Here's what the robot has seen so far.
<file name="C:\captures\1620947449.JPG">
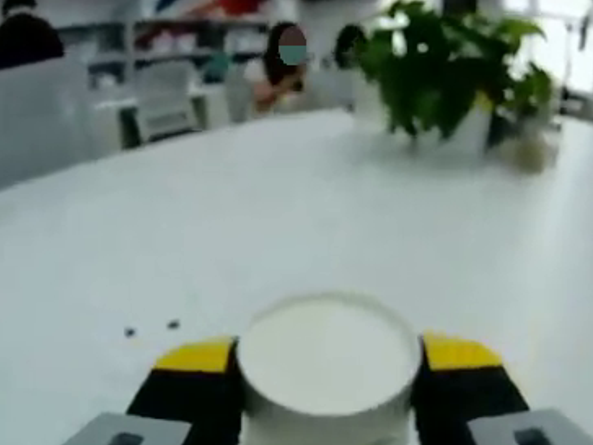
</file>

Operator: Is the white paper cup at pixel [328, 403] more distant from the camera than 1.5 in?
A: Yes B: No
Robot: A
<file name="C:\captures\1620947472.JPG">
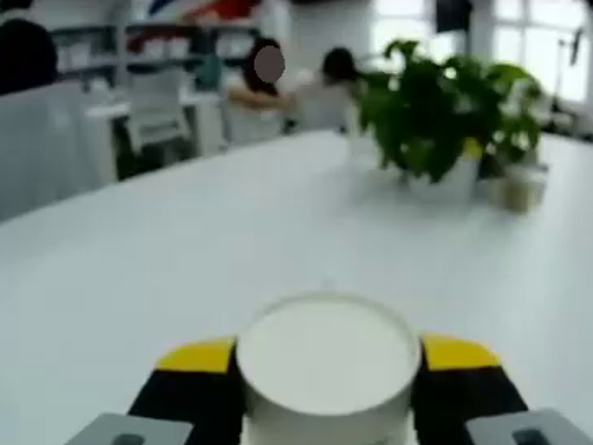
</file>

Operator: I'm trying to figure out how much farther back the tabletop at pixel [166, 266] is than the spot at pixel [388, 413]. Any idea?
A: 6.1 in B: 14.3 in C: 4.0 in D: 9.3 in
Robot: B
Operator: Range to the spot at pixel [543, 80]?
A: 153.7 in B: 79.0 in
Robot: A
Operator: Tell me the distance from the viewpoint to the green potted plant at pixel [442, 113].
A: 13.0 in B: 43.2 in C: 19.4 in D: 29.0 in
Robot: C
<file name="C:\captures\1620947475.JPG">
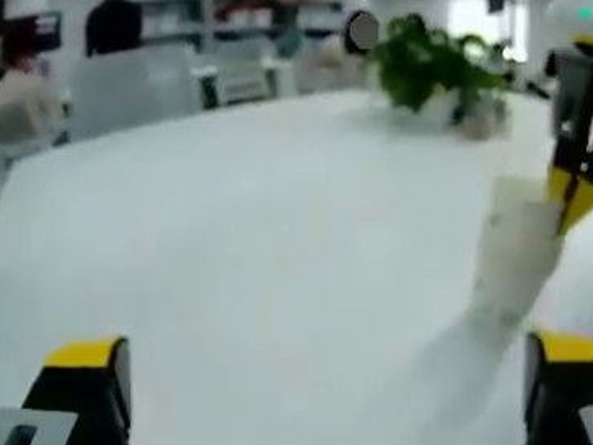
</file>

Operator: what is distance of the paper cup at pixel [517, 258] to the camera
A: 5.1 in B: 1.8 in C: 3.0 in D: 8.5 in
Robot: D
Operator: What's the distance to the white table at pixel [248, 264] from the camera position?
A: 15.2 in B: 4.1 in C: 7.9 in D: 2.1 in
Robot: A
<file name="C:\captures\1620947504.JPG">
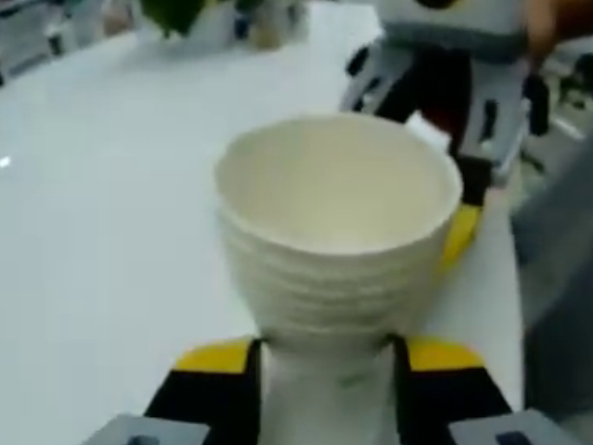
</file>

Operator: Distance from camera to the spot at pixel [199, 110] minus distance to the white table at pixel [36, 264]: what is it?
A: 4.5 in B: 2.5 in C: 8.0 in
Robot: C
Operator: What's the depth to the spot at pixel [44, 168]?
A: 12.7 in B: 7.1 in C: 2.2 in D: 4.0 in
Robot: A
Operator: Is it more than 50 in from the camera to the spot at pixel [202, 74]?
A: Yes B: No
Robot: B
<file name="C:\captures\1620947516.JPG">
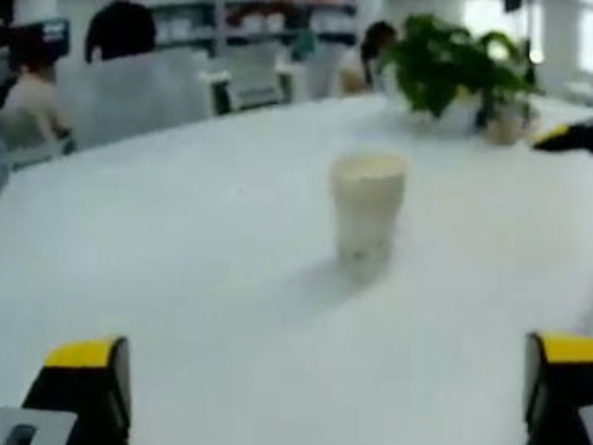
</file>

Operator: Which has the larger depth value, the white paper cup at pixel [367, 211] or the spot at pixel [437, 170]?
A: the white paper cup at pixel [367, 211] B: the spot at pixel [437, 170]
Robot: B
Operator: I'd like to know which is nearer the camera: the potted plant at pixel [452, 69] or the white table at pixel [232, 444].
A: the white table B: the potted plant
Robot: A
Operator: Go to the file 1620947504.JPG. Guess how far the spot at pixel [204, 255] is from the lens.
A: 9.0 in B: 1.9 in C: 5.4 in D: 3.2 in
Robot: A
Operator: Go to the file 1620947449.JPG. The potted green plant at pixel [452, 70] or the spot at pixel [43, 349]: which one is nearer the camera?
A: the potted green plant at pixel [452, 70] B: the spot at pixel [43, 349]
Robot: B
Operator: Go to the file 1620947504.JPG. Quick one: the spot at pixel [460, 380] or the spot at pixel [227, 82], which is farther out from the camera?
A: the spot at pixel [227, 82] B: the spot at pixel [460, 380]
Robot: A
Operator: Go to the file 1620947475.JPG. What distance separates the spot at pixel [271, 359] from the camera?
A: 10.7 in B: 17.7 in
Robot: A
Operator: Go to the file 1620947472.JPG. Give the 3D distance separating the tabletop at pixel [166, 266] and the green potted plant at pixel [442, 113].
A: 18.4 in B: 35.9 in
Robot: A
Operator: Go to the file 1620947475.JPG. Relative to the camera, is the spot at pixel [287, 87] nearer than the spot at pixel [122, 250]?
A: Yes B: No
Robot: B
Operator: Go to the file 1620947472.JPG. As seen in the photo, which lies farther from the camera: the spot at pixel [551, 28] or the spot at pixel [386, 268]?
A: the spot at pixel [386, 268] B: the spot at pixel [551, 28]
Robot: B
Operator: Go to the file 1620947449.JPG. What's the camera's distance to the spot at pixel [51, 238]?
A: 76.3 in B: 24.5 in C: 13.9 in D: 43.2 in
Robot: C
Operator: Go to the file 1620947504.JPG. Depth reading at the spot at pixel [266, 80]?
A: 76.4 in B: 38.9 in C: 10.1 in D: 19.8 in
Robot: D
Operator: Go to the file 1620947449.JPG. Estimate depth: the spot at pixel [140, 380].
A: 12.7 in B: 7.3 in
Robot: B
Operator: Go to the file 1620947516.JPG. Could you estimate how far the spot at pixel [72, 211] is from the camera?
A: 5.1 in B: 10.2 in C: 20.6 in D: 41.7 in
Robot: C
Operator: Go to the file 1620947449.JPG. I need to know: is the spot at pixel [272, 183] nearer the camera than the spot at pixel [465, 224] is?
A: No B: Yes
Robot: A
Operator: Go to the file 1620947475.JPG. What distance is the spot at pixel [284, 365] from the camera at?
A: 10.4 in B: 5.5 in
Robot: A
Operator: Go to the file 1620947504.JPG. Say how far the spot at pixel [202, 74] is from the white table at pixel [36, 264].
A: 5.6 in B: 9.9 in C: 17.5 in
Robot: C
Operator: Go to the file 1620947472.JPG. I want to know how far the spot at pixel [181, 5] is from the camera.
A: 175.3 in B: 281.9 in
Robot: A
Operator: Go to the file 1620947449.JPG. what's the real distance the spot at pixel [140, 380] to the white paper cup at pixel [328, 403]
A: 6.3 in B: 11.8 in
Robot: A
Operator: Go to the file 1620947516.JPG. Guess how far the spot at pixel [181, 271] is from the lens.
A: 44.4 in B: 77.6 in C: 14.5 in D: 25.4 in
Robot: C
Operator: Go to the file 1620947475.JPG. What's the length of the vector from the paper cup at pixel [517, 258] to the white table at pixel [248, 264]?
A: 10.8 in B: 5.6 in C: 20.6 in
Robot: A
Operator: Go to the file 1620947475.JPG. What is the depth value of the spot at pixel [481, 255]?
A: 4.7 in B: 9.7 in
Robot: B
